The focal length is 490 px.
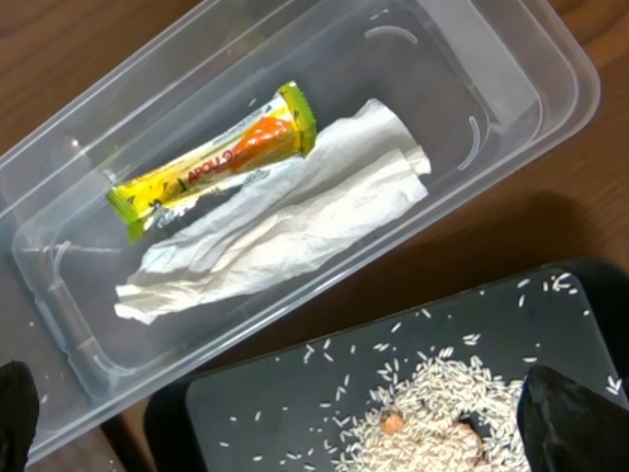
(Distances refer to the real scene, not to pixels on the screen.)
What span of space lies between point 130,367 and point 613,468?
30.1 cm

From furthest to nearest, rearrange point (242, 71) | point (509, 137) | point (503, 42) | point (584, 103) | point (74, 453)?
point (74, 453) → point (242, 71) → point (509, 137) → point (503, 42) → point (584, 103)

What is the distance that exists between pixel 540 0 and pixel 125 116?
0.766 ft

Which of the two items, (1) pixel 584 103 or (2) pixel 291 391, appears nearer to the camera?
(1) pixel 584 103

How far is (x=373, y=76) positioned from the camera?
0.300m

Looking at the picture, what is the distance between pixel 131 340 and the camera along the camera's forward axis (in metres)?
0.320

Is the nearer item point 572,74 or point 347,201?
point 572,74

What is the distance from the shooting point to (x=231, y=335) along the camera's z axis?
31.0 cm

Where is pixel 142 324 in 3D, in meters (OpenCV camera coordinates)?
(-0.115, 0.059, 0.319)

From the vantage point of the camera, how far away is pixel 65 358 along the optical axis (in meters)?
0.324

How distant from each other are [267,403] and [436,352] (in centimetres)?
10.9

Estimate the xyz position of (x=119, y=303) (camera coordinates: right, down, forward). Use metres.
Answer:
(-0.121, 0.042, 0.294)

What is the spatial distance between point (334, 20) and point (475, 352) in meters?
0.215

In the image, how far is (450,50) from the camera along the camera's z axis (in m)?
0.287

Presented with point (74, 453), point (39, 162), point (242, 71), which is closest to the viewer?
point (39, 162)

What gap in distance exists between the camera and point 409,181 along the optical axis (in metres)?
0.269

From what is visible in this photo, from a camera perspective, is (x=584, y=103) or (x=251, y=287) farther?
(x=251, y=287)

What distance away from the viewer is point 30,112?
33.6cm

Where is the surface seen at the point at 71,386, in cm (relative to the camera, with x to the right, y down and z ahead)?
(-16.7, 10.4, 32.3)

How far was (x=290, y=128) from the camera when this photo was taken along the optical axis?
0.287m

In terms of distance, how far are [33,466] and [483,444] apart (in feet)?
0.994

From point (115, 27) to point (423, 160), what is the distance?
231 mm

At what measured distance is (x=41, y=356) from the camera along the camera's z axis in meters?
0.317
